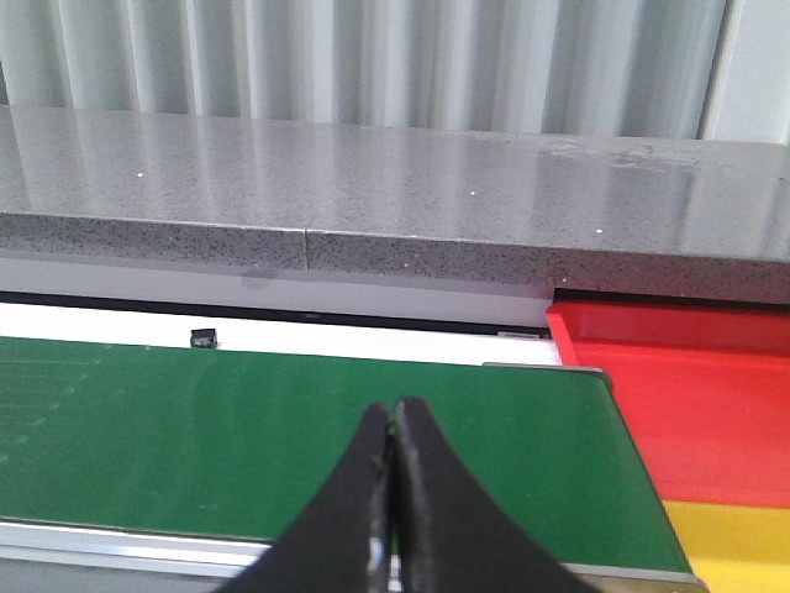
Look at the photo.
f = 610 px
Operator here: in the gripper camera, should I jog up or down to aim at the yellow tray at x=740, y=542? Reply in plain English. Going by the hand-eye camera, the hand must shift toward the yellow tray at x=740, y=542 down.
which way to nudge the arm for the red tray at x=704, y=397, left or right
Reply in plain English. Aligning the TCP with the red tray at x=704, y=397 requires a shift to the right.
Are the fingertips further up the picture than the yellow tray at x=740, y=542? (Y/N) Y.
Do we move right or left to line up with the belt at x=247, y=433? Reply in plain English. To reach the belt at x=247, y=433, the hand has to go left.
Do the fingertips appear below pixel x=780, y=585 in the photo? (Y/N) N.
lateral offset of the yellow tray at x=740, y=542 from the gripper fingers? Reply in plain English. Taken left-right from the claw, the yellow tray at x=740, y=542 is located 18.6 centimetres to the right.
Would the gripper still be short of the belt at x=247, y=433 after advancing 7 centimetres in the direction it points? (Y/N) Y
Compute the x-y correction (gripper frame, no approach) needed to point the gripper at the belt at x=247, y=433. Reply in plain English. To center the belt at x=247, y=433 on the tool axis, the gripper moves 7.9 centimetres to the left and 11.4 centimetres down.
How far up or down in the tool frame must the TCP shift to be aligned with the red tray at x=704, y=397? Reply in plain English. The up/down offset of the red tray at x=704, y=397 from the tool axis, in the gripper's frame, is 18.5 centimetres down.
